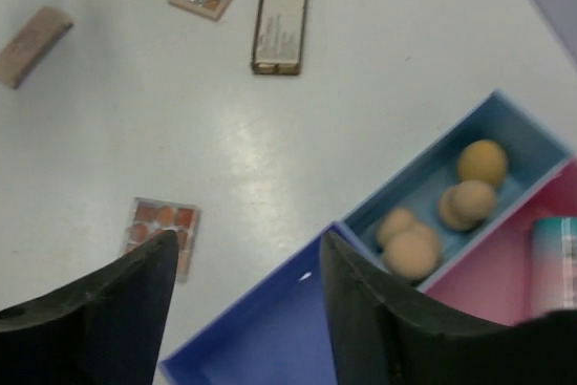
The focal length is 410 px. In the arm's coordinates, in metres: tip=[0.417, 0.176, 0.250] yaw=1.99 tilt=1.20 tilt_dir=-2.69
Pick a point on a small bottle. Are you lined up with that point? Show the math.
Small bottle: pixel (560, 266)
Where the gripper would land if lowered vertically: (279, 293)
Offset right in the picture ~ 0.212 m
Offset up in the picture ~ 0.015 m
Picture right, in the arm's axes = (cos(yaw), sin(yaw)) = (cos(1.99), sin(1.99)) = (-0.407, 0.913)
Picture up, in the arm's axes = (-sin(yaw), cos(yaw)) = (-0.913, -0.407)
Move = offset right * picture right + offset up * picture up = 0.212 * (-0.407, 0.913) + 0.015 * (-0.913, -0.407) = (-0.100, 0.187) m
Target = tip + move = (0.417, 0.176) + (-0.100, 0.187) = (0.317, 0.363) m
Distance to move = sqrt((-0.100)**2 + 0.187**2) = 0.212 m
Lined up (within 0.02 m)? 0.212 >= 0.02, so no
